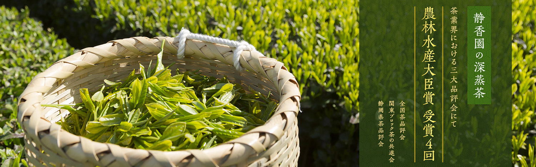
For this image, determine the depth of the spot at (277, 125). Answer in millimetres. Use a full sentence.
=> Measured from the camera, the spot at (277, 125) is 483 millimetres away.
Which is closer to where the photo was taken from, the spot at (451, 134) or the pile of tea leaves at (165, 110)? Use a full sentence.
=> Comparing the spot at (451, 134) and the pile of tea leaves at (165, 110), the smaller distance from the camera belongs to the pile of tea leaves at (165, 110).
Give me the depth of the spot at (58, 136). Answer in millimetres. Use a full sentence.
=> From where the picture was taken, the spot at (58, 136) is about 453 millimetres away.
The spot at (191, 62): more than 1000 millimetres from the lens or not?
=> no
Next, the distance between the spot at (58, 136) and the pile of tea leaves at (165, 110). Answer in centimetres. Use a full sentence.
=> A string stretched from the spot at (58, 136) to the pile of tea leaves at (165, 110) would measure 12.2 centimetres.
